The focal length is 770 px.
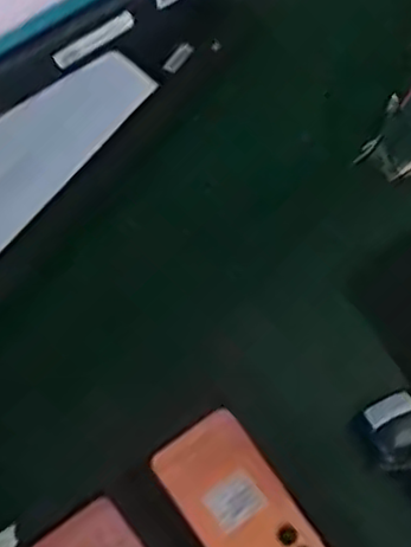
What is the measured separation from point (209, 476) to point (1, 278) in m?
0.24

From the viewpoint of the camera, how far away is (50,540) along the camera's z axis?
0.61 meters

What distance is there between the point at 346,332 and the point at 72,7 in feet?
1.54

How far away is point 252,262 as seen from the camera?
27.03 inches

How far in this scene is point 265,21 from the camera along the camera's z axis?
0.67 m

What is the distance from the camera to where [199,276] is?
2.225ft

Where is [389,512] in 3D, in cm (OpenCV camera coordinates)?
(14.8, 19.2, 60.1)

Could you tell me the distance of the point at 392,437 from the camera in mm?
599

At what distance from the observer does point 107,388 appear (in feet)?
2.16

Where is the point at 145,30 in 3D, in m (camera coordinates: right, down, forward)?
(-0.047, -0.201, 0.657)

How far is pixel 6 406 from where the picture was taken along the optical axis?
2.168ft

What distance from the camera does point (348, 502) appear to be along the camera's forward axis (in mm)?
611

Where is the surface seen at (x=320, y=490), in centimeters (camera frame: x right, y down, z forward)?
(9.4, 17.7, 61.7)

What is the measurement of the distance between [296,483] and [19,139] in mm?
367

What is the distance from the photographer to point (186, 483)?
2.012 feet
